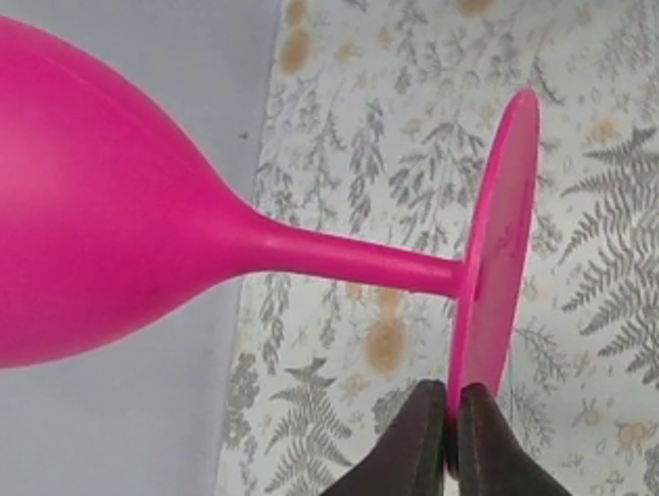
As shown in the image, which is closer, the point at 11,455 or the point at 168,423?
the point at 11,455

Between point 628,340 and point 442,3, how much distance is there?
0.302 m

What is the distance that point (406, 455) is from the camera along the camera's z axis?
0.104m

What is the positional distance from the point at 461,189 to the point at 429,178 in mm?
32

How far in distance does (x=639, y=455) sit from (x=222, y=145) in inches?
18.37

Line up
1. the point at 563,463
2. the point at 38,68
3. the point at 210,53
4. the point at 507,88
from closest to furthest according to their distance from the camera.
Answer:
the point at 38,68 < the point at 563,463 < the point at 507,88 < the point at 210,53

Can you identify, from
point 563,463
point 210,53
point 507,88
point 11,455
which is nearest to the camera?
point 563,463

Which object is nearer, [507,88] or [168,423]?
[507,88]

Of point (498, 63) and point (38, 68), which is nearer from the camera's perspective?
point (38, 68)

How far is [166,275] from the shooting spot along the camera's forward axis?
170 millimetres

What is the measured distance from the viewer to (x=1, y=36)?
0.169 metres

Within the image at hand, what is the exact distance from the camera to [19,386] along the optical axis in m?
0.626

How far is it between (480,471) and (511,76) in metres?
0.484

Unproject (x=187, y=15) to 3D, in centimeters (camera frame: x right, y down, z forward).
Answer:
(-11.8, -19.7, 73.7)

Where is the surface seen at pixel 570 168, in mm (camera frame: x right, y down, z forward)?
(150, -50, 496)

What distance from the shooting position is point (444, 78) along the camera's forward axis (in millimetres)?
594

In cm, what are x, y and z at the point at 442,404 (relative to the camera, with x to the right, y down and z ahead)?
(1.8, 2.5, 12.9)

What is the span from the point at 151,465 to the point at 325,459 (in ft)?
0.541

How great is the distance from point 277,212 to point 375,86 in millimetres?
139

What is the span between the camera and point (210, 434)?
0.726m

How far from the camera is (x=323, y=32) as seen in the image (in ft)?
2.340

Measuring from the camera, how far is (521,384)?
489 mm

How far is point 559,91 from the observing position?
514 mm
